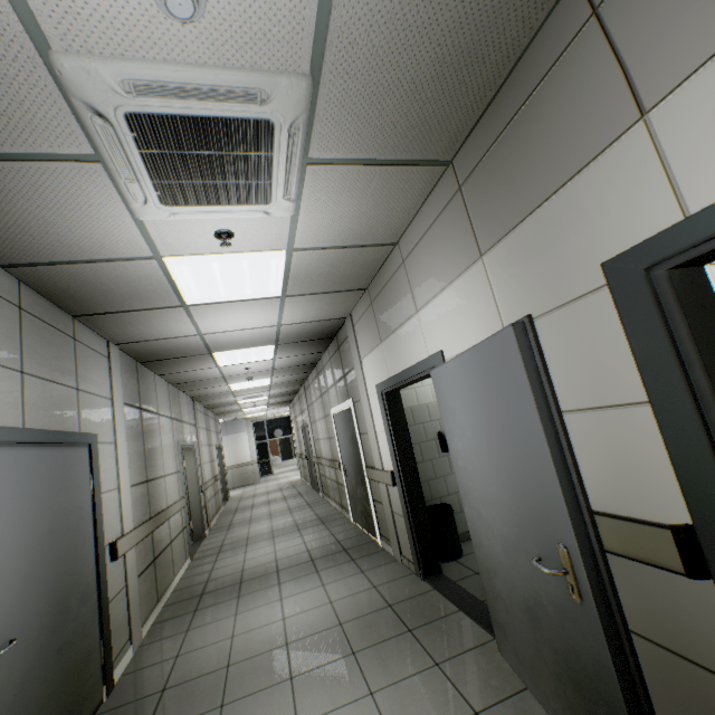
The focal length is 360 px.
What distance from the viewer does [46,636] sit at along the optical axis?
2.34m

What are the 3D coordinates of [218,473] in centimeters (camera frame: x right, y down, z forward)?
(-474, 394, 1219)

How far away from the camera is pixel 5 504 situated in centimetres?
215

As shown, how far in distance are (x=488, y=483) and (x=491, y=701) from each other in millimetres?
1303

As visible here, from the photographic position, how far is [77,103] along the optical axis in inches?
57.7

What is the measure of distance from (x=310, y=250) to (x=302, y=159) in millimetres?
1084

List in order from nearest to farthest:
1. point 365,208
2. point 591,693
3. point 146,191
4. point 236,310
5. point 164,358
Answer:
point 591,693
point 146,191
point 365,208
point 236,310
point 164,358

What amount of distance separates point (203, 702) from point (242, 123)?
12.6 feet

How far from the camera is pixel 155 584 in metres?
4.58

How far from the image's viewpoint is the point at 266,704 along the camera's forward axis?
2508 mm

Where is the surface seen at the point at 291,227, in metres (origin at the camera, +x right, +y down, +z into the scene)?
(-0.51, -0.99, 2.72)

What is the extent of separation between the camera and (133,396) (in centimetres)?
482

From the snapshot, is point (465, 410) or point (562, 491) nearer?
point (562, 491)

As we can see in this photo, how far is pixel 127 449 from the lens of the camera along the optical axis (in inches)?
170

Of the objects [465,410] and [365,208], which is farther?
[365,208]

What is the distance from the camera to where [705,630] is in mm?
1328

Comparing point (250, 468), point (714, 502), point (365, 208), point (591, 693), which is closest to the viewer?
point (714, 502)

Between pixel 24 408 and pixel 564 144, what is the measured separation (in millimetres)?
3614

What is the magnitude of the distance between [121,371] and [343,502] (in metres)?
4.99

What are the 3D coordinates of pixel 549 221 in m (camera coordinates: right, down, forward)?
(0.92, -0.65, 1.72)

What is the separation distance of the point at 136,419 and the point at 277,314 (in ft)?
7.96

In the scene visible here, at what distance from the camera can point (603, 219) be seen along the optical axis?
147 centimetres

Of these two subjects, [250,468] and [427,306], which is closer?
[427,306]
